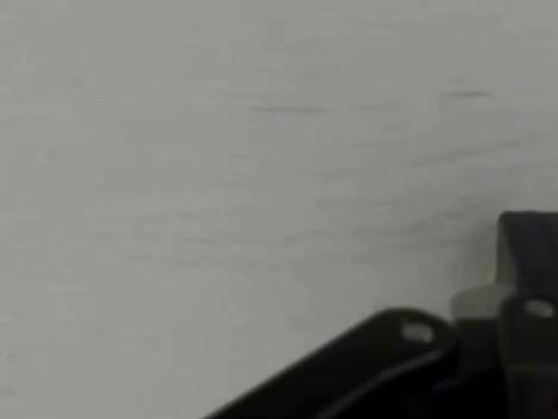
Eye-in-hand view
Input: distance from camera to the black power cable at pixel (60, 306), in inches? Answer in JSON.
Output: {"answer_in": null}
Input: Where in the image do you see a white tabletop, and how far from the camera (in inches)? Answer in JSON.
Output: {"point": [96, 122], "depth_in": 7.2}
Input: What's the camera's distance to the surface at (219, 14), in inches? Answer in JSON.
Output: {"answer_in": 7.0}
